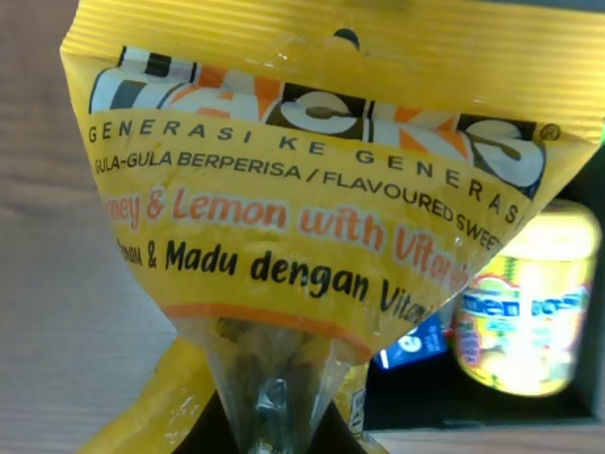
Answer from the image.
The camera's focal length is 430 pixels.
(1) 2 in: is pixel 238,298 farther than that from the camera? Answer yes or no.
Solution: yes
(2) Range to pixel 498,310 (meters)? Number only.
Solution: 0.209
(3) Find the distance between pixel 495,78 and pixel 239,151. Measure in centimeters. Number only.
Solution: 5.3
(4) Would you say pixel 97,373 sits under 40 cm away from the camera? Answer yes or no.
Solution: yes
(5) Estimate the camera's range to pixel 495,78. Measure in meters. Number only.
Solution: 0.087
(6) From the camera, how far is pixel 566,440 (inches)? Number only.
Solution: 12.3
